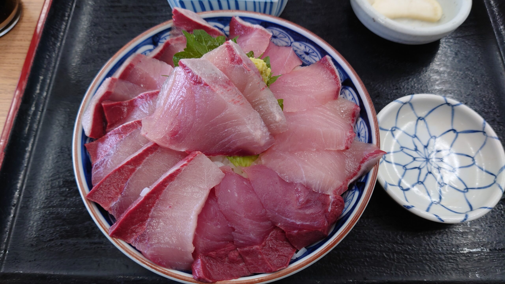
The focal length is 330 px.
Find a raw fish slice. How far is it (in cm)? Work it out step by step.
Pixel: (205, 114)
Opposite edges: (159, 96), (273, 141)
Size in the image = √((273 - 159)² + (141 - 96)²) = 123 px
Actual size ≈ 6.6 cm
Distance from the camera = focal length · actual size / size in the image = 330 · 6.6 / 123 = 17.7 cm
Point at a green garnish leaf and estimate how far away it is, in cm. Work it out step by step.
Pixel: (198, 45)
Opposite edges: (173, 55), (223, 36)
Size in the image = √((223 - 173)² + (55 - 36)²) = 53 px
Actual size ≈ 3.5 cm
Distance from the camera = focal length · actual size / size in the image = 330 · 3.5 / 53 = 21.8 cm
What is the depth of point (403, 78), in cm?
27.7
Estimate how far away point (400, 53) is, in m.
0.284
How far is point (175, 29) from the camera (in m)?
0.230
